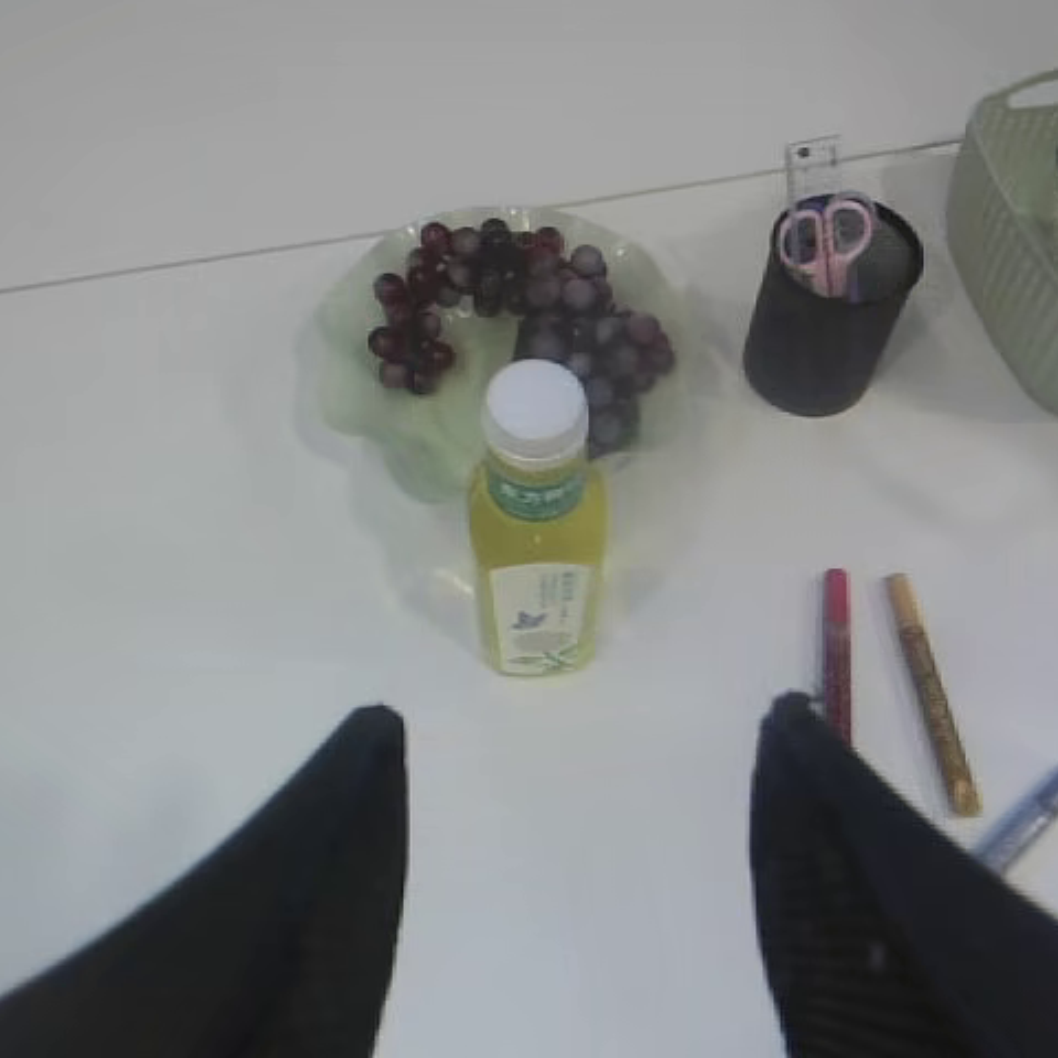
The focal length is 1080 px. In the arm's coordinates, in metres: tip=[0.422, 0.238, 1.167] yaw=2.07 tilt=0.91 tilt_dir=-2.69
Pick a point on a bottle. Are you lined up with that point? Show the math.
Bottle: pixel (534, 530)
Where the gripper would land if lowered vertically: (518, 1050)
Gap right in the image ≈ 0.000 m
Gap up in the image ≈ 0.179 m
Image right, in the arm's axes = (cos(yaw), sin(yaw)) = (cos(2.07), sin(2.07)) = (-0.479, 0.878)
Image up, in the arm's axes = (-sin(yaw), cos(yaw)) = (-0.878, -0.479)
Move = gap right × image right + gap up × image up = 0.000 × (-0.479, 0.878) + 0.179 × (-0.878, -0.479) = (-0.157, -0.086) m
Target = tip + move = (0.422, 0.238) + (-0.157, -0.086) = (0.265, 0.152) m
Length of the move = √((-0.157)² + (-0.086)²) = 0.179 m
Lined up (within 0.02 m)? 0.179 ≥ 0.02, so no
